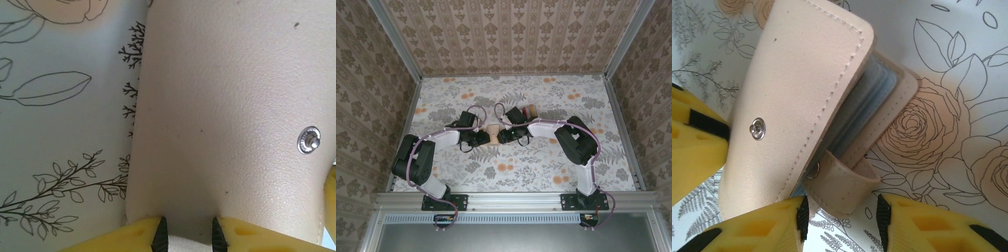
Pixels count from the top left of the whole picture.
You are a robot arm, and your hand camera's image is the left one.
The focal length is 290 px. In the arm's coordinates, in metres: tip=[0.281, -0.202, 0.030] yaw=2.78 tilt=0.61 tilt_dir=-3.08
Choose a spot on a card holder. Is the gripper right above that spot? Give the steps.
Card holder: at (256, 95)
Spot straight below the gripper: (191, 229)
Offset right in the image ≈ 0.017 m
Offset up in the image ≈ 0.044 m
Image right, in the arm's axes = (cos(yaw), sin(yaw)) = (cos(2.78), sin(2.78)) = (-0.935, 0.354)
Image up, in the arm's axes = (-sin(yaw), cos(yaw)) = (-0.354, -0.935)
Move = offset right × image right + offset up × image up = 0.017 × (-0.935, 0.354) + 0.044 × (-0.354, -0.935) = (-0.031, -0.035) m
New position = tip + move = (0.281, -0.202) + (-0.031, -0.035) = (0.250, -0.237) m
Distance to move = √((-0.031)² + (-0.035)²) = 0.047 m
Lined up (within 0.02 m)? 0.047 ≥ 0.02, so no
